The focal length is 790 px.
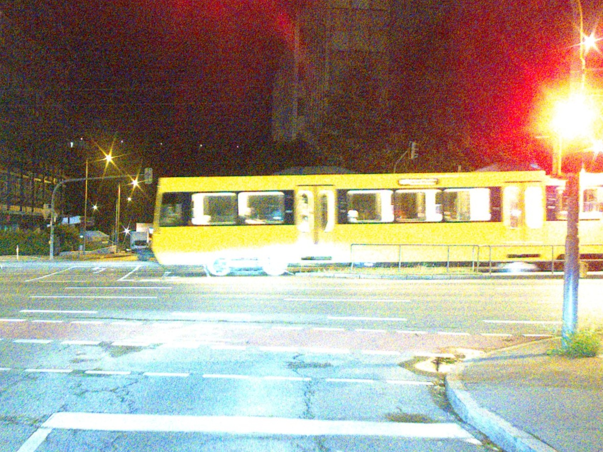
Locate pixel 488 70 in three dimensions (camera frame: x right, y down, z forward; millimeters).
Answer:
(12725, -10176, 55506)

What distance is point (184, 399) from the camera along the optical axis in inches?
297

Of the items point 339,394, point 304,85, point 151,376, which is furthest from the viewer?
point 304,85

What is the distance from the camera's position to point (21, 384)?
8080 millimetres

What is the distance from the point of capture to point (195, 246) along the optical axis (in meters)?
28.1

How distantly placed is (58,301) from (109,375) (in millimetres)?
9781

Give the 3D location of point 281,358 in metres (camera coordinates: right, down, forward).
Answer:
(-0.26, 1.63, 10.27)

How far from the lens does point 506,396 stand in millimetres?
7460

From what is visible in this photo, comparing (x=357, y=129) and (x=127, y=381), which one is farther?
(x=357, y=129)

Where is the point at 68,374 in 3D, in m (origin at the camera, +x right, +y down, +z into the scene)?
(-2.60, 1.58, 8.67)

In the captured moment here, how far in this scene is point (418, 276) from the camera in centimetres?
2522

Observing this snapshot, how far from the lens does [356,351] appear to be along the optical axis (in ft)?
36.7

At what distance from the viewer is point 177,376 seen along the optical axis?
28.7 ft

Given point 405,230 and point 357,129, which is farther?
point 357,129

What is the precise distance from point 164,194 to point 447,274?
1027 centimetres

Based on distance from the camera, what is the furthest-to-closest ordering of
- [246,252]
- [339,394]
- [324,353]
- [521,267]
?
[521,267], [246,252], [324,353], [339,394]

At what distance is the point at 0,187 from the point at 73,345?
53.5 meters

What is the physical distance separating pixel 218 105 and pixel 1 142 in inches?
1319

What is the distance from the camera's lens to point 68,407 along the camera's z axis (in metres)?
7.03

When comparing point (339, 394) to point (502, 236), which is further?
point (502, 236)

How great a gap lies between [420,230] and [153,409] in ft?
72.1

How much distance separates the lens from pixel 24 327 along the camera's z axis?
12891 mm

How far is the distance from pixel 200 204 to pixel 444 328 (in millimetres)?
15183
